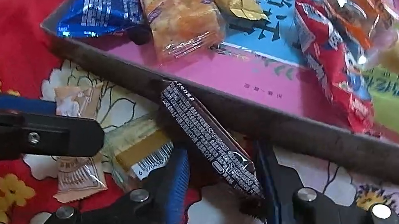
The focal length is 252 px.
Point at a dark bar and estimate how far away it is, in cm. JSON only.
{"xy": [211, 136], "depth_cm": 10.6}
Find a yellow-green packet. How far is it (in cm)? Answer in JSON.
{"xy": [141, 144], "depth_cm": 11.6}
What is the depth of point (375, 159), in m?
0.106
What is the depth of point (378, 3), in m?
0.170
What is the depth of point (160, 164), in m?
0.110
